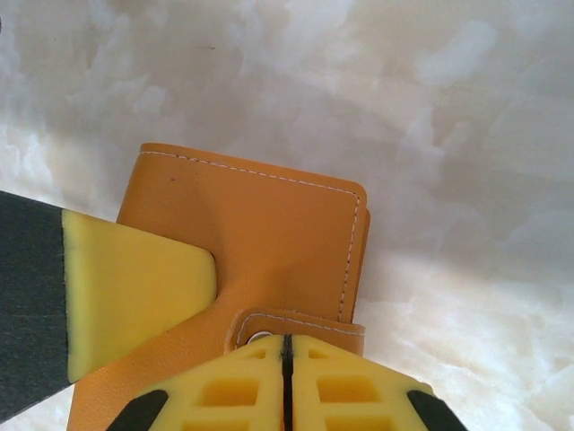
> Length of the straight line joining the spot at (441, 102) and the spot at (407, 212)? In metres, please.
around 0.039m
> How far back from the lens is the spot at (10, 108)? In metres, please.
around 0.212m
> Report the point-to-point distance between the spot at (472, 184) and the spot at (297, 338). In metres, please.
around 0.080m
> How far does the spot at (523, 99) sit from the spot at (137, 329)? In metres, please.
around 0.131m
